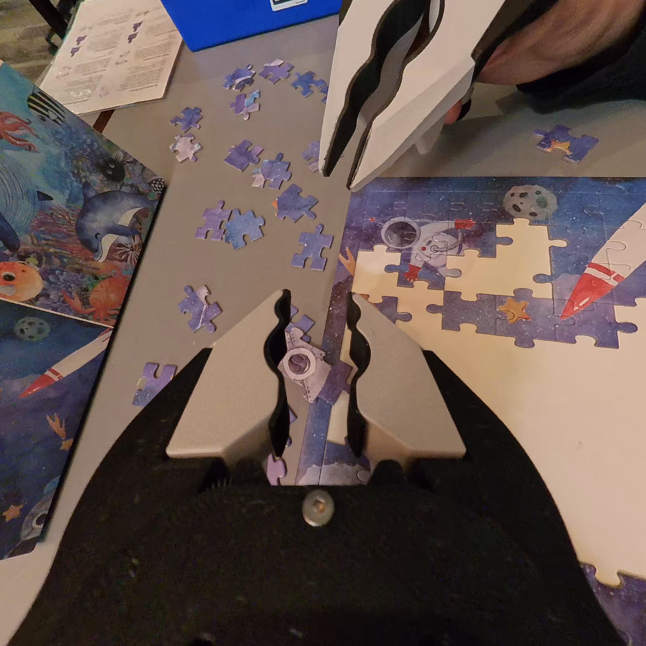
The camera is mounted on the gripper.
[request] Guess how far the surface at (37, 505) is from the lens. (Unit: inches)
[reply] 6.9
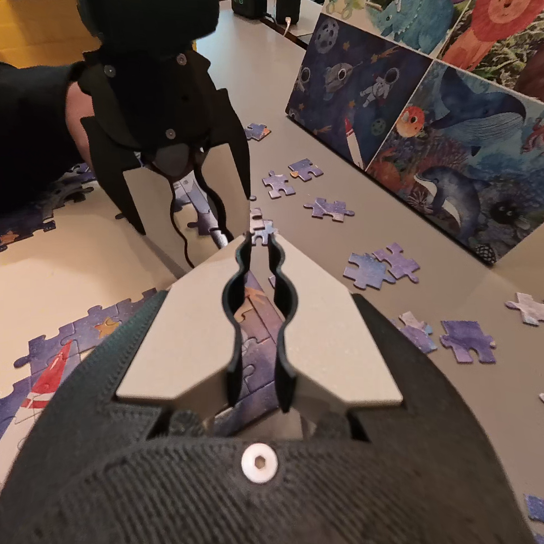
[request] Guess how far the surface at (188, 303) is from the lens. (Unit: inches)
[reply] 3.5
